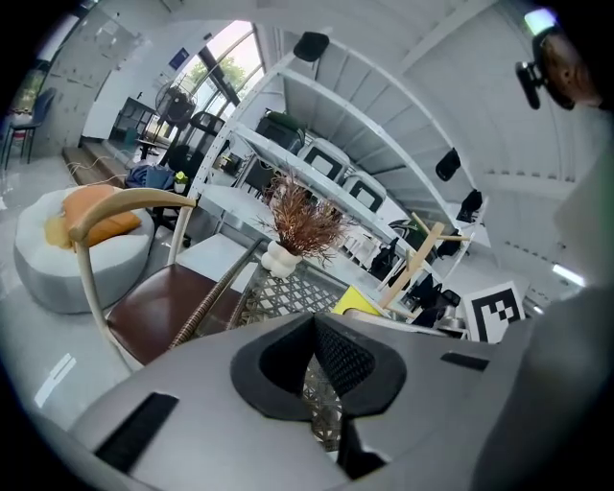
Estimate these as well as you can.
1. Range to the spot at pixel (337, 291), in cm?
57.2cm
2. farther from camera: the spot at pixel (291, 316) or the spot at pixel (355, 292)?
the spot at pixel (355, 292)
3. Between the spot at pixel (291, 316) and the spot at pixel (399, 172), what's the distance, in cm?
114.5cm
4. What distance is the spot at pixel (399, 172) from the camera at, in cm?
86.8cm
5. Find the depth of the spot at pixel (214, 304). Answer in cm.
20.0cm
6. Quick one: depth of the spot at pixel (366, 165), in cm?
113.3cm
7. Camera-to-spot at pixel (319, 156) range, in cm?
80.3cm
